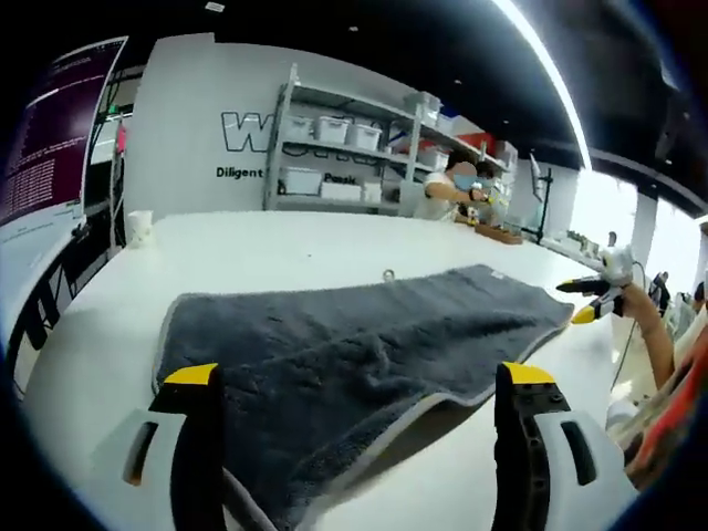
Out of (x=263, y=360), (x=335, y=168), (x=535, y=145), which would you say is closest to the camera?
(x=263, y=360)

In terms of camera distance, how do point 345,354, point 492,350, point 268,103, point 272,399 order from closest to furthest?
point 272,399, point 345,354, point 492,350, point 268,103

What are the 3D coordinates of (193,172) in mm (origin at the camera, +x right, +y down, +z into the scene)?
(-1745, -985, 1872)

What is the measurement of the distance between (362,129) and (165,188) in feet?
7.056

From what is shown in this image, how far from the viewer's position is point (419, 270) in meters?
0.511

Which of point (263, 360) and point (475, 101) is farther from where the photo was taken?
point (475, 101)

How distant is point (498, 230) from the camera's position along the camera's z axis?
1.270m

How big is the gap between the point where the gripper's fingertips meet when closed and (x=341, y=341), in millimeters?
113

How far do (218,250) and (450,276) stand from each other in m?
0.518

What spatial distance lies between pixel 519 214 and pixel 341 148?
4697mm

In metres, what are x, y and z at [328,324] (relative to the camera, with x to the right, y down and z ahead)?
(-0.035, 0.068, 0.263)

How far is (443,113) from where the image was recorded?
3308mm

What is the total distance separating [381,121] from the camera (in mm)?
2776

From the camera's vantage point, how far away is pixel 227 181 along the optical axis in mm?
2146

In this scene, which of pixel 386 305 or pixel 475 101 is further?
pixel 475 101

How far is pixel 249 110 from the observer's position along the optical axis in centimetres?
195.2

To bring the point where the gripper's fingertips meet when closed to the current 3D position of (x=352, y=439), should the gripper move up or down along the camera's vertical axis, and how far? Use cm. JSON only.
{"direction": "down", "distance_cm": 6.4}

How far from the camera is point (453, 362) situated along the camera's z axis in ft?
0.739

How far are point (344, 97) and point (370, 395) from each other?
2548 millimetres

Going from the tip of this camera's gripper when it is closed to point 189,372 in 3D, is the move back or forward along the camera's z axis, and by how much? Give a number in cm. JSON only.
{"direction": "back", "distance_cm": 4.3}

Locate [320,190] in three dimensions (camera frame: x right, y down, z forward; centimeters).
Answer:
(-40.5, -78.6, 236.3)

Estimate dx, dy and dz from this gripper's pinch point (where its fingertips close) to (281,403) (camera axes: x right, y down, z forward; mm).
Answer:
(-57, 56, 28)

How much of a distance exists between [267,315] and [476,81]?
12.112ft

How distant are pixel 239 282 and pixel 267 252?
0.153 meters

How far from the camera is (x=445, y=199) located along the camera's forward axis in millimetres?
1477

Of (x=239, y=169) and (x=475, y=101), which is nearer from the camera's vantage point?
(x=239, y=169)

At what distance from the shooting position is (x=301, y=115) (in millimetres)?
2260
